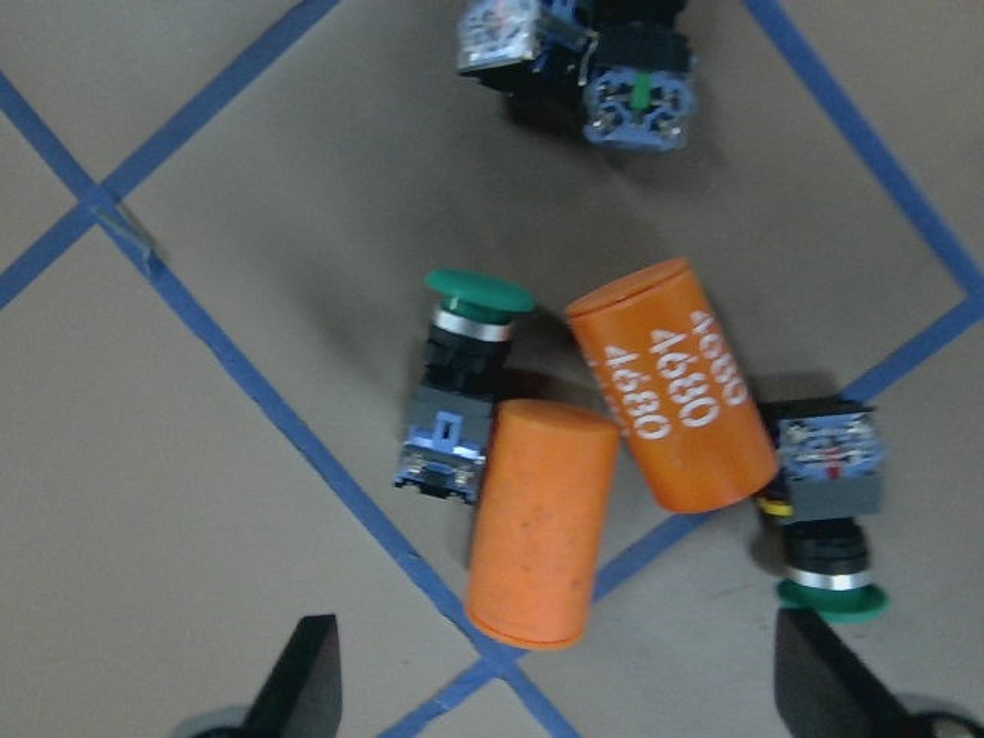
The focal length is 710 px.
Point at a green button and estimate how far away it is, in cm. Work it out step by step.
Location: (483, 299)
Opposite edges: (426, 282), (528, 311)
Size in pixels = sqrt((528 - 426)**2 + (311 - 282)**2) = 106 px
Physical size ~ 3.6 cm
Depth = focal length * physical size / size in pixels = 710 * 3.6 / 106 = 24.1 cm
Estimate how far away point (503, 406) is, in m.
0.246
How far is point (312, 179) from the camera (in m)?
0.252
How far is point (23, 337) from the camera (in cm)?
26.5
